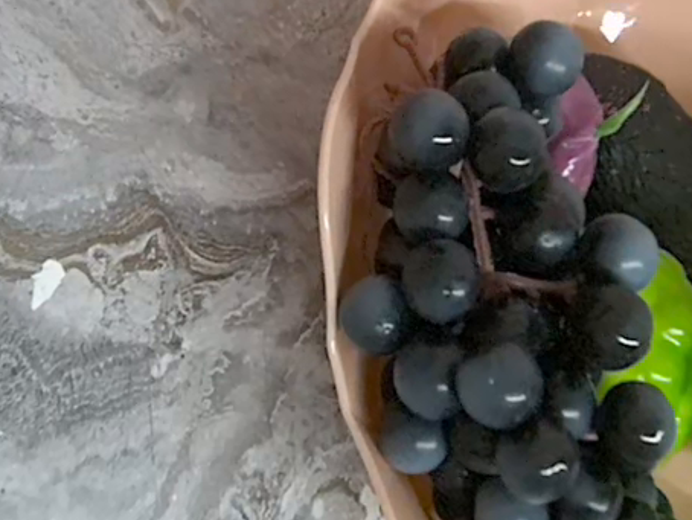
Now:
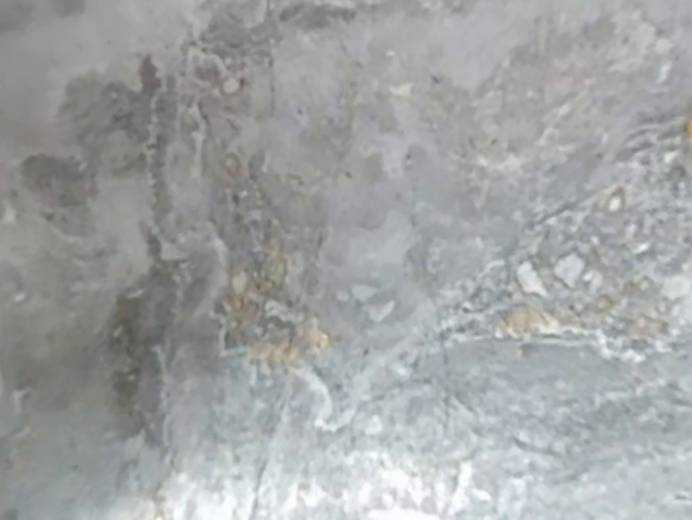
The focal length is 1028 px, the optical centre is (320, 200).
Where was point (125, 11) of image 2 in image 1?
out of view
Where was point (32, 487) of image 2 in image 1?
out of view
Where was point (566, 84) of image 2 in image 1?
out of view
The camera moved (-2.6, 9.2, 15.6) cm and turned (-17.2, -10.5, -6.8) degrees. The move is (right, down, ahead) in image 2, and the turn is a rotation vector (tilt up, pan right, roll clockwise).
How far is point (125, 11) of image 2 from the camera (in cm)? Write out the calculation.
Match in image 1: out of view, so can't triangulate
Depth by eye ≈ 12.6 cm
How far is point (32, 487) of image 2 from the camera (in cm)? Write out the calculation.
Match in image 1: out of view, so can't triangulate
Depth by eye ≈ 13.0 cm
